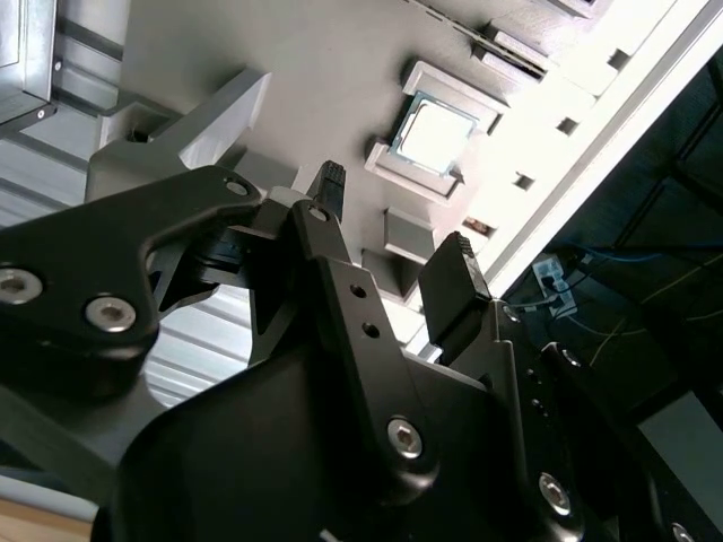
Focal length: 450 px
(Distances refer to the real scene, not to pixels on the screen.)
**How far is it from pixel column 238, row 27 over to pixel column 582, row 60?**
18.3cm

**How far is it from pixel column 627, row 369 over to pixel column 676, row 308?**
27.1cm

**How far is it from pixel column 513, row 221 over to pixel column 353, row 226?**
10.6cm

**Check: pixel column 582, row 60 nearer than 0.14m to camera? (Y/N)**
N

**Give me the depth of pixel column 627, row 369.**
149.7cm

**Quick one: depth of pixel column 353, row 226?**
29.5cm

